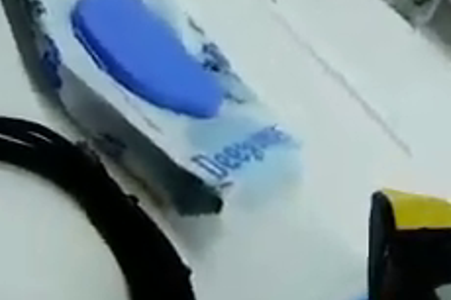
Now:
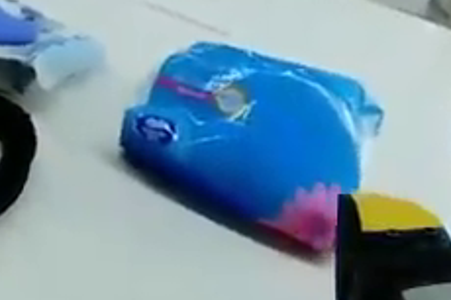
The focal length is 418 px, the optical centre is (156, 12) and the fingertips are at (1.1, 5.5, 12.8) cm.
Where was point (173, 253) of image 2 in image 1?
out of view
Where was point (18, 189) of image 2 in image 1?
out of view
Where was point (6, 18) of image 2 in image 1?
[183, 59]
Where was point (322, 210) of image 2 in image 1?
out of view
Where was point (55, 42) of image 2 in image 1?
[253, 146]
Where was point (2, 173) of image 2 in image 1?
out of view
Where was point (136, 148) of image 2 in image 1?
out of view
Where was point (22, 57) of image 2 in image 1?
[207, 174]
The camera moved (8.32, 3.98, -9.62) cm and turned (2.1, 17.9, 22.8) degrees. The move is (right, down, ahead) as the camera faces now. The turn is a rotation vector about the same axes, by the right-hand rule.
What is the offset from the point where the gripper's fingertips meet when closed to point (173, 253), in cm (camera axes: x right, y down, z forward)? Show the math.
In image 1: out of view, so can't triangulate
Depth by eye ≈ 17.0 cm
Right of the camera ≈ 0.8 cm
Down from the camera ≈ 11.2 cm
Offset = (right, down, depth) - fingertips = (0.8, 11.2, 17.0) - (1.1, 5.5, 12.8) = (-0.3, 5.7, 4.2) cm
Is that point where the fingertips would close? no
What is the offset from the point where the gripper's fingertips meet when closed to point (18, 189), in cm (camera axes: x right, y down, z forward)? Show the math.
In image 1: out of view, so can't triangulate
Depth by eye ≈ 17.7 cm
Right of the camera ≈ -6.5 cm
Down from the camera ≈ 8.3 cm
Offset = (right, down, depth) - fingertips = (-6.5, 8.3, 17.7) - (1.1, 5.5, 12.8) = (-7.6, 2.8, 4.9) cm
Is that point where the fingertips would close? no
